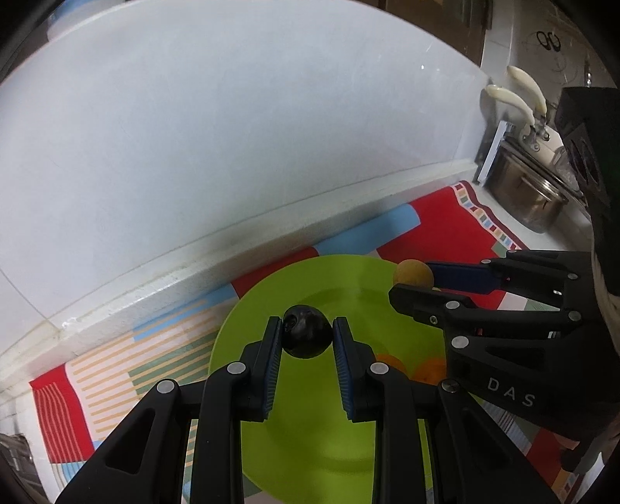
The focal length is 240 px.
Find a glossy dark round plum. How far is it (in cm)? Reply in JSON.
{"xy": [306, 336], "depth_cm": 10.8}
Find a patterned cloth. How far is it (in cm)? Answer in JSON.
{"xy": [457, 225], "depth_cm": 29.5}
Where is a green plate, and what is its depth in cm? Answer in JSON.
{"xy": [309, 455], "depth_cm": 12.2}
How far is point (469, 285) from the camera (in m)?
0.122
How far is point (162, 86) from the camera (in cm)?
8.6
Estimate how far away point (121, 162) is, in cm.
10.0
